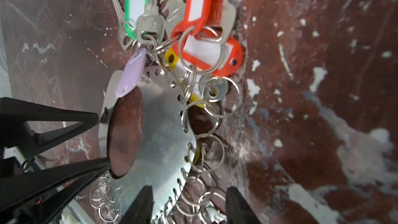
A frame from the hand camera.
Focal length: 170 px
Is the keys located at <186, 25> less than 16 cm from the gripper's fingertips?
yep
